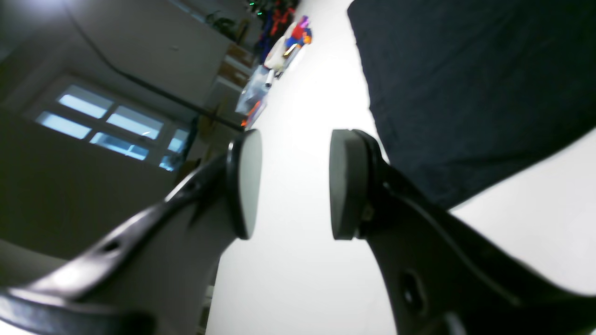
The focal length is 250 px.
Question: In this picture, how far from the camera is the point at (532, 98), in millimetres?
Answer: 167 millimetres

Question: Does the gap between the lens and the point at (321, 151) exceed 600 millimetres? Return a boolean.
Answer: false

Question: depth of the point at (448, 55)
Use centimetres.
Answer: 24.2 centimetres

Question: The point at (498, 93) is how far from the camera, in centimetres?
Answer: 18.8 centimetres

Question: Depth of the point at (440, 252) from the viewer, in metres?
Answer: 0.060 metres

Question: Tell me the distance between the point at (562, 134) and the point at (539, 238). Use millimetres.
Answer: 63 millimetres

